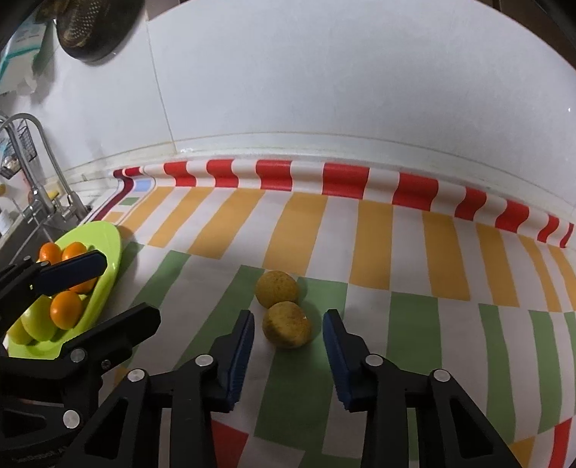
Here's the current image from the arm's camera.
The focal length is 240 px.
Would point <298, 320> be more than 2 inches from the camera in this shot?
yes
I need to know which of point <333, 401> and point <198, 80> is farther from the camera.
point <198, 80>
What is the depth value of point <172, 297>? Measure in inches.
6.5 inches
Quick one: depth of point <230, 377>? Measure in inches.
2.7 inches
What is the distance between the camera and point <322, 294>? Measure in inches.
6.2 inches
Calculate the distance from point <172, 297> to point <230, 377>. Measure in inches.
4.7 inches
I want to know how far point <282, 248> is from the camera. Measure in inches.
7.7 inches
